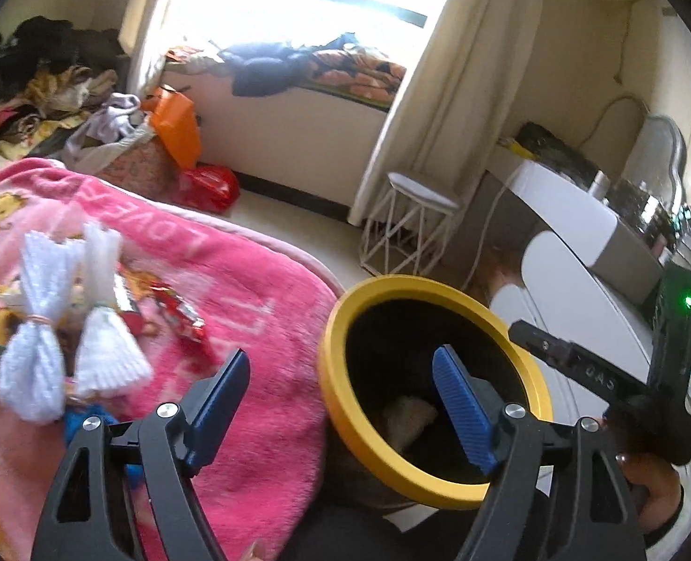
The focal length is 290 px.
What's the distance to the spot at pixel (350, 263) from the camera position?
129.4 centimetres from the camera.

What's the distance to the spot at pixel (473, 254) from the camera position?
144.3 centimetres from the camera.

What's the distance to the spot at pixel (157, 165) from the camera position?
111.1 centimetres from the camera.

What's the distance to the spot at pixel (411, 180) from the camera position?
106.5 centimetres from the camera.

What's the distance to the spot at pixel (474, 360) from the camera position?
35.3 centimetres from the camera.

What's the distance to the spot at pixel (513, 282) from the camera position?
78.8 centimetres from the camera.

